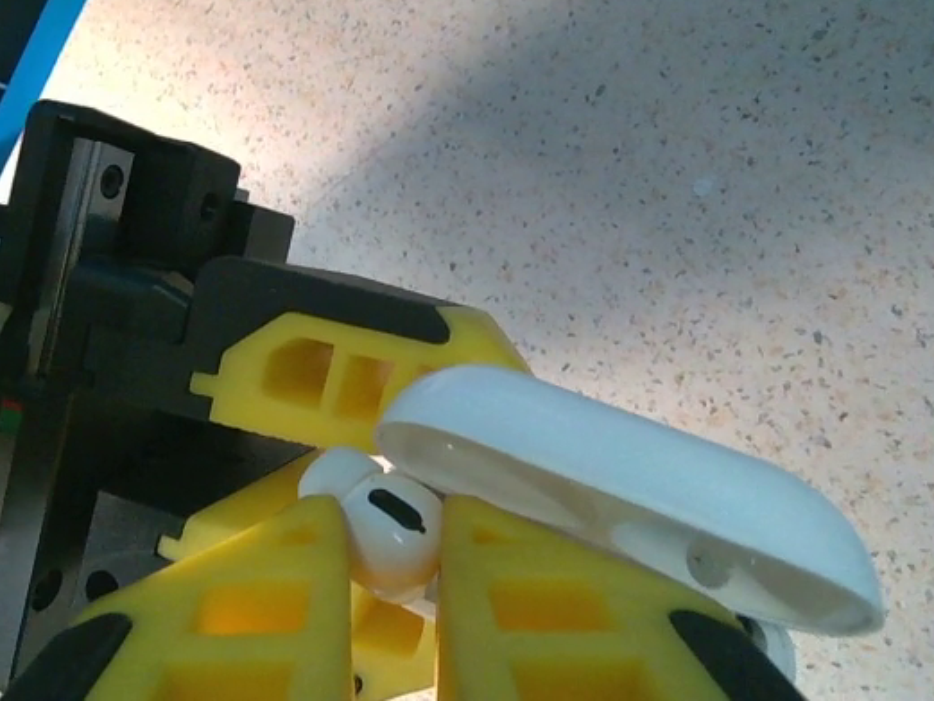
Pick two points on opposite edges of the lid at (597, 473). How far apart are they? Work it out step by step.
True size ≈ 5.5 cm
Edge pixels: (402, 394), (878, 589)
Size in pixels = √((878 - 402)² + (589 - 394)²) = 514 px
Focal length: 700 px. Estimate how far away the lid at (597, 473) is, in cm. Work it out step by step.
Distance from the camera = focal length × true size / size in pixels = 700 × 5.5 / 514 = 7.5 cm
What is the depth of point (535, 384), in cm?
8.6
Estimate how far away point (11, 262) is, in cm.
11.3
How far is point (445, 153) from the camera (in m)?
0.353
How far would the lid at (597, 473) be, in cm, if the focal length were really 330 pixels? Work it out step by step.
Distance from the camera = focal length × true size / size in pixels = 330 × 5.5 / 514 = 3.5 cm
